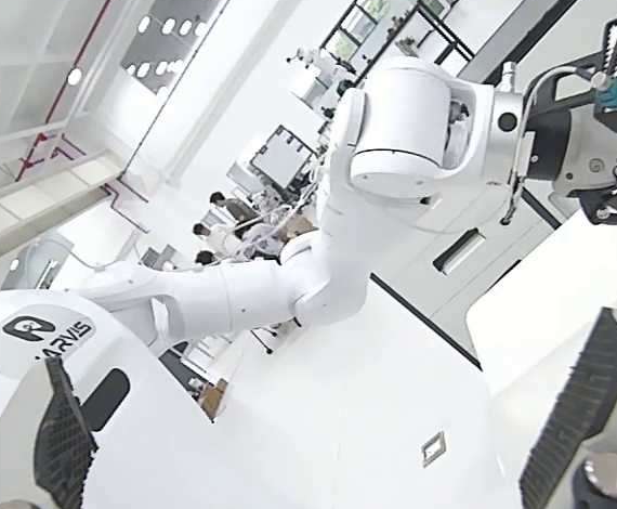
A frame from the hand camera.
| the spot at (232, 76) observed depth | 6.02 m |
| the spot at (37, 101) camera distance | 5.87 m |
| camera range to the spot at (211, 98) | 6.06 m |
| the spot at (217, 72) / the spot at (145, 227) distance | 1.90 m |
